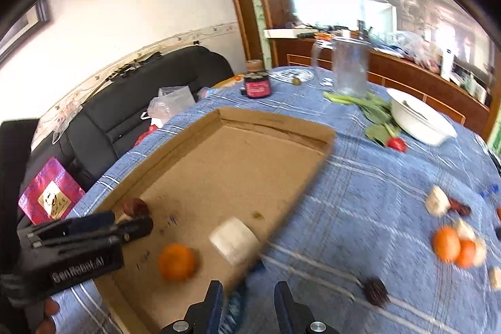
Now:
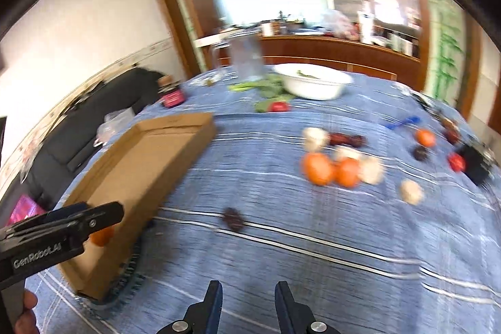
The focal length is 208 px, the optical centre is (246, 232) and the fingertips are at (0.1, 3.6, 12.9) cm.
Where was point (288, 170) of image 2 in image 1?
[416, 233]
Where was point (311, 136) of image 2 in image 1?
[437, 198]
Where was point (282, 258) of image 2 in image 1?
out of view
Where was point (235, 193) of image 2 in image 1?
[368, 251]
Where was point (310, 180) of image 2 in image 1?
[436, 253]
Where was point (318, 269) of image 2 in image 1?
out of view
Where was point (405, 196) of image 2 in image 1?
[493, 282]
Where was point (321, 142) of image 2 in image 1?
[444, 209]
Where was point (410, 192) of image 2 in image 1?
[496, 280]
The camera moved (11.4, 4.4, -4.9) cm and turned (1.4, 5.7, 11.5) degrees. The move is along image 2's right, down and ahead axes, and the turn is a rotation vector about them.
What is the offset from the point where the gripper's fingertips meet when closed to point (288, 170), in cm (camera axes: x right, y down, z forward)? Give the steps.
In image 1: (416, 233)
Lens distortion: too large to triangulate
Depth ≈ 23.6 cm
Right of the camera ≈ 5.0 cm
Down from the camera ≈ -7.4 cm
From the fingertips = (right, down, depth) - fingertips = (5.0, -7.4, 23.6) - (0.1, 3.6, 12.9) = (4.9, -11.0, 10.7) cm
If I closed now, would that point be between the fingertips? no
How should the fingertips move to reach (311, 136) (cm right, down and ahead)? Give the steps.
In image 1: (437, 198)
Lens distortion: too large to triangulate
Depth ≈ 23.3 cm
Right of the camera ≈ 8.1 cm
Down from the camera ≈ -12.0 cm
From the fingertips = (right, down, depth) - fingertips = (8.1, -12.0, 23.3) - (0.1, 3.6, 12.9) = (8.0, -15.6, 10.4) cm
If I closed now, would that point be between the fingertips? no
